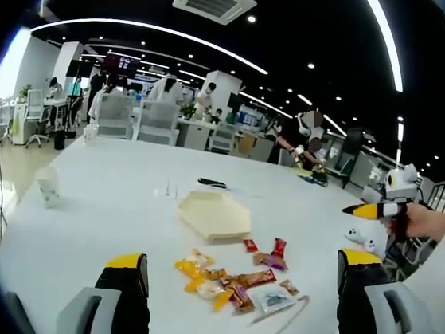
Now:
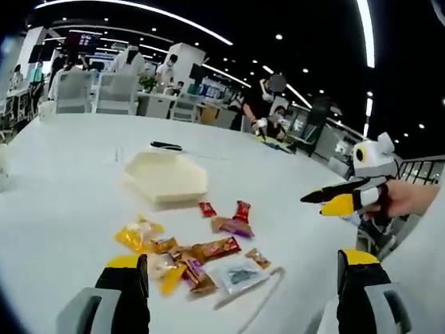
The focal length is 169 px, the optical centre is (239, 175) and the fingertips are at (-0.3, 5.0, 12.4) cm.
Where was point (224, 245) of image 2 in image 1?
[264, 276]
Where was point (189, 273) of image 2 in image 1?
[236, 296]
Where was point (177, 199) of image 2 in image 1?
[225, 236]
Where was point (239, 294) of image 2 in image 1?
[271, 314]
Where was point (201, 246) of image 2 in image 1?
[245, 276]
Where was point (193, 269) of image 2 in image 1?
[239, 293]
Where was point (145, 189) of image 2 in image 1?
[198, 226]
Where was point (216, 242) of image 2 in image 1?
[257, 273]
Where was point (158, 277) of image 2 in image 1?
[212, 297]
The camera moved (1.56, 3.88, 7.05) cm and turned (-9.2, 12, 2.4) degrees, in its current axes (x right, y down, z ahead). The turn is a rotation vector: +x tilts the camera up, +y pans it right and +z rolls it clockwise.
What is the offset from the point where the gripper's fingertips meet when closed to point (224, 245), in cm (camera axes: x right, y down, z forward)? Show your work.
Match in image 1: (264, 276)
Lens distortion: too large to triangulate
Depth by eye ≈ 26.1 cm
Right of the camera ≈ -2.4 cm
Down from the camera ≈ 11.6 cm
Offset = (right, down, depth) − fingertips = (-2.4, 11.6, 26.1) − (-0.3, 5.0, 12.4) = (-2.1, 6.6, 13.7) cm
Between the fingers? no
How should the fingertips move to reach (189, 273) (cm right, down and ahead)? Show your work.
Match in image 1: (236, 296)
Lens distortion: too large to triangulate
Depth by eye ≈ 18.7 cm
Right of the camera ≈ -6.5 cm
Down from the camera ≈ 12.7 cm
Offset = (right, down, depth) − fingertips = (-6.5, 12.7, 18.7) − (-0.3, 5.0, 12.4) = (-6.2, 7.7, 6.3) cm
Between the fingers? no
